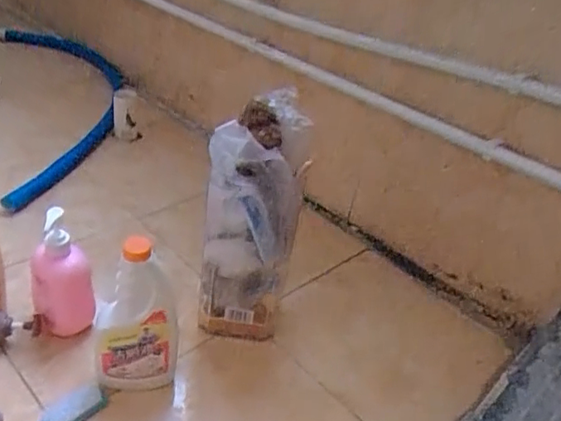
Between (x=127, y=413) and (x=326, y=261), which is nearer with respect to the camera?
(x=127, y=413)

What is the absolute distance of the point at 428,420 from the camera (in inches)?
27.94

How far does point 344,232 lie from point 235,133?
0.431 metres

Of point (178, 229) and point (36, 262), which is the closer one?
point (36, 262)

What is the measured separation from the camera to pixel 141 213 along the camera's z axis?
3.082ft

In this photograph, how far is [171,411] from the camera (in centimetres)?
66.9

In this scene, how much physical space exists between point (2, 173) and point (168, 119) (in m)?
0.368

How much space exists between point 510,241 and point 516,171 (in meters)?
0.124

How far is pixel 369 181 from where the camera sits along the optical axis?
3.242ft

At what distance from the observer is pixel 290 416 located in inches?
27.54

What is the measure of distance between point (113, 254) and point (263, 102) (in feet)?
1.099

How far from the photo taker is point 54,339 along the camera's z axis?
28.39 inches

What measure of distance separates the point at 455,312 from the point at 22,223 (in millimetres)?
706

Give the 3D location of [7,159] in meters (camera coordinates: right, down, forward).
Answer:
(-0.581, -0.108, 1.154)

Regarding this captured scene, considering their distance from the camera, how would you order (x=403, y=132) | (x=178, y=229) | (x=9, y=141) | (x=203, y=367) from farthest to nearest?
(x=9, y=141) → (x=178, y=229) → (x=403, y=132) → (x=203, y=367)

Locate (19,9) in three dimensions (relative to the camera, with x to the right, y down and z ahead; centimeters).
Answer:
(-73.7, -56.8, 153.5)

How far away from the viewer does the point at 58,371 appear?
2.266 feet

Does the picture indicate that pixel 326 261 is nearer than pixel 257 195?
No

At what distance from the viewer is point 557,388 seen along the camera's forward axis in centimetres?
58.7

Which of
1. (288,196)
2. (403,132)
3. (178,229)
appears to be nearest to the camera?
(288,196)

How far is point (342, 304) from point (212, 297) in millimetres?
208

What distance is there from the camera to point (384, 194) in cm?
99.7

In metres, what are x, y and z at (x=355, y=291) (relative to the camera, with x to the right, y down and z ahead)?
(0.116, 0.126, 0.874)
